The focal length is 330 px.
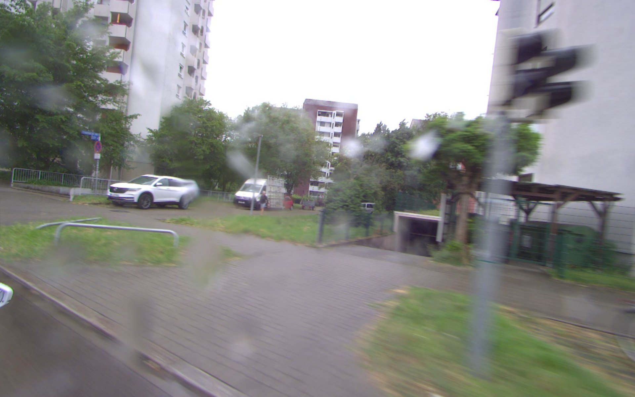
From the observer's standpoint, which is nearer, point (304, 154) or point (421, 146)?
point (421, 146)

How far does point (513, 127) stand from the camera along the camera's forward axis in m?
2.87

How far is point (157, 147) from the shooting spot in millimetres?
34738

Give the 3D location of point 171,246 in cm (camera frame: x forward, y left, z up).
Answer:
(660, 297, -76)

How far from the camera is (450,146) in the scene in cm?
905

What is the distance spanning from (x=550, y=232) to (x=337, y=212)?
10.5 m

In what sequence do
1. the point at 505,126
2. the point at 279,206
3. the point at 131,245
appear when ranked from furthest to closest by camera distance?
the point at 279,206
the point at 131,245
the point at 505,126

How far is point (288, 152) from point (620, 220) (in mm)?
25558

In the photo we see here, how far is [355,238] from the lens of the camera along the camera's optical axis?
43.7ft

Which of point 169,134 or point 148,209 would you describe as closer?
point 148,209

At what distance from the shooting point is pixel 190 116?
122 ft

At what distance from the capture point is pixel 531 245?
1171 centimetres

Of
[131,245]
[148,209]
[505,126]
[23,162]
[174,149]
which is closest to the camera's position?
[505,126]

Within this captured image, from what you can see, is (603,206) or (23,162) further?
(23,162)

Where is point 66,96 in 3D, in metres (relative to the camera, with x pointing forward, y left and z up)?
(22.60, 17.48, 7.37)

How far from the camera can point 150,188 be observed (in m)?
16.6

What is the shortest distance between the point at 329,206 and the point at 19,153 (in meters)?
23.2

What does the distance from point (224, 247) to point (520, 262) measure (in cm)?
1006

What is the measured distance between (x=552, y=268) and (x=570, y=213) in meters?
4.29

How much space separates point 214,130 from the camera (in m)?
38.3

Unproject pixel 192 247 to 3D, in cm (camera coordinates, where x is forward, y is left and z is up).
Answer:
(687, 265, -81)

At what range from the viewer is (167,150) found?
35.7m

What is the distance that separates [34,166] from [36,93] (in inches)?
190
